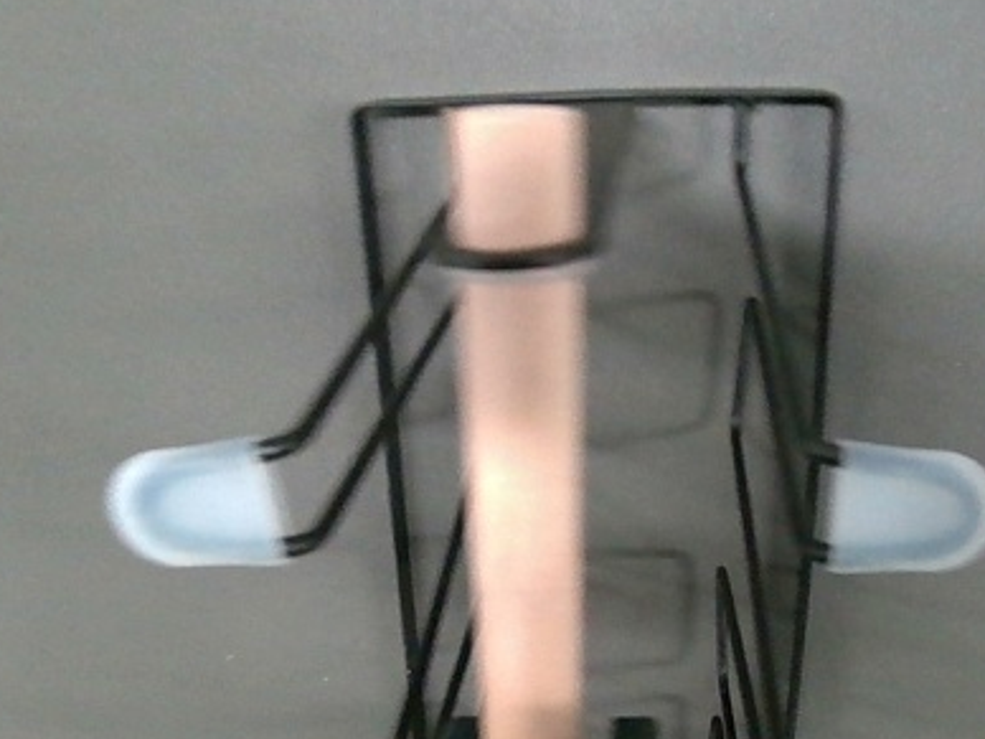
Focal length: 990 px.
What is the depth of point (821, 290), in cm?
28.5
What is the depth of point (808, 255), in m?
0.282
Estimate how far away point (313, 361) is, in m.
0.301
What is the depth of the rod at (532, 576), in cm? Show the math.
Physical size ≈ 1.5 cm
Edge pixels: (470, 578), (581, 575)
Size in the image = √((581 − 470)² + (578 − 575)²) = 111 px
Distance = focal length × physical size / size in the image = 990 × 1.5 / 111 = 13.4 cm
